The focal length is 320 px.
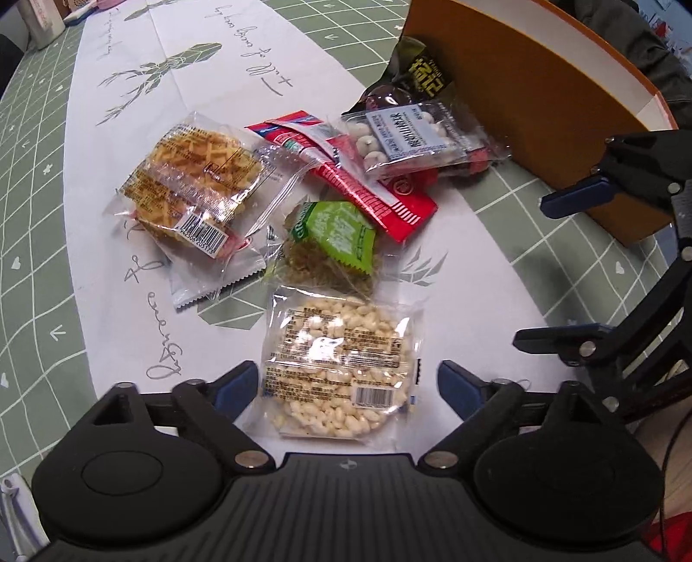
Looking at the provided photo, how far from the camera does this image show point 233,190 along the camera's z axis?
17.2cm

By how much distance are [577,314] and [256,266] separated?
9.59 inches

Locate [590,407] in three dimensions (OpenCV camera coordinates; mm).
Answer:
(68, 33, 67)

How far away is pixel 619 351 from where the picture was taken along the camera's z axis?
9.0cm

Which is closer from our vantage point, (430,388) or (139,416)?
(139,416)

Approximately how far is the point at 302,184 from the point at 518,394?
0.611 ft

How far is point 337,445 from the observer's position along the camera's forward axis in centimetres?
17.0

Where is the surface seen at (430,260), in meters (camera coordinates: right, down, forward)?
(0.056, -0.019, 0.210)

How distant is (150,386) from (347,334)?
0.127m

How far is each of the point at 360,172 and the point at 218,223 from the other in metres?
0.095

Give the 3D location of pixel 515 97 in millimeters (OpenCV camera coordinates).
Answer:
(130, -148, 192)

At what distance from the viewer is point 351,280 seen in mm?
170

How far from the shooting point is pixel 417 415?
179mm

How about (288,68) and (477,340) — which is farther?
(288,68)

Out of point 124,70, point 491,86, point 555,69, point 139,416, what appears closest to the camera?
point 139,416

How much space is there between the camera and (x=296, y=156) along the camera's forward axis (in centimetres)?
19.5

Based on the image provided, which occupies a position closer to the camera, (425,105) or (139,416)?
(139,416)

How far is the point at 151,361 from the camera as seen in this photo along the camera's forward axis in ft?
0.561

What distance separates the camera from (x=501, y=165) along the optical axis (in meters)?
0.245

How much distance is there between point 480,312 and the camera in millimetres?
203

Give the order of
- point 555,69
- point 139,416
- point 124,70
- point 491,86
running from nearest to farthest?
point 139,416, point 555,69, point 491,86, point 124,70

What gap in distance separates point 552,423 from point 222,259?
0.554 ft

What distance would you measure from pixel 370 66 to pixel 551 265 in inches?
9.96
